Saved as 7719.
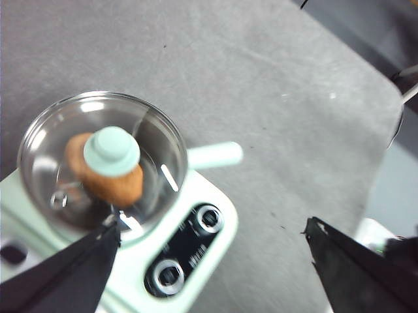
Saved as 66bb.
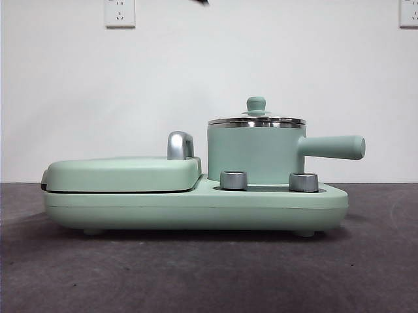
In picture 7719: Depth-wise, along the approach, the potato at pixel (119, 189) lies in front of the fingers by 14.8 cm.
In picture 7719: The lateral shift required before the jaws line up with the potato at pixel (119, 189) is 9.0 cm left.
